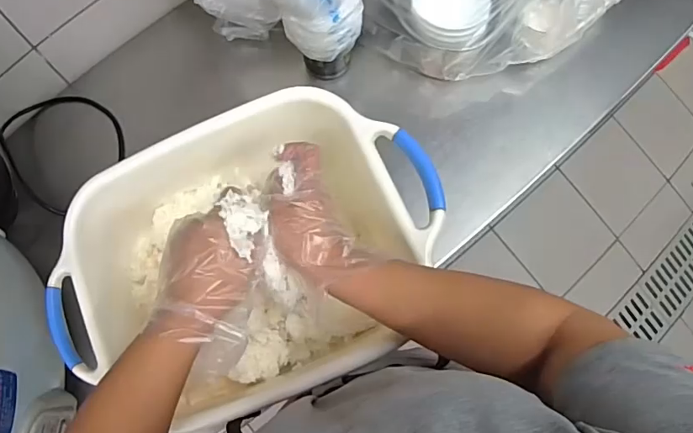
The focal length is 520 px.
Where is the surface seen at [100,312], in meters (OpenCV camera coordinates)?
(-0.278, 0.112, 0.534)

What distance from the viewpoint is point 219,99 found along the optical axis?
88.8cm

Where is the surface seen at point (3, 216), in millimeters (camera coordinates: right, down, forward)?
(-549, 11, 697)

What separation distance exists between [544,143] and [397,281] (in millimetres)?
430

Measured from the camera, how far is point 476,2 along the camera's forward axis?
0.64 meters

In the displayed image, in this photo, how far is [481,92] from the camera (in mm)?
832

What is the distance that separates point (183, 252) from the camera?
0.45 metres

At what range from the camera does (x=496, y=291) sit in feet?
1.32

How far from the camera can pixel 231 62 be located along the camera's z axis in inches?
33.24

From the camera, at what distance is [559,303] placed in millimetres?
379

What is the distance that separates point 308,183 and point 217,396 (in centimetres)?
28.6

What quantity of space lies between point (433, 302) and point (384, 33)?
0.44 m

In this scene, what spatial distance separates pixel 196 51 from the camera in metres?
0.81

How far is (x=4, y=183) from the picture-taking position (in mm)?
680

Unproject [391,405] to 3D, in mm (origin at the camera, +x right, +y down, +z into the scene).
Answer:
(26, 113, 294)
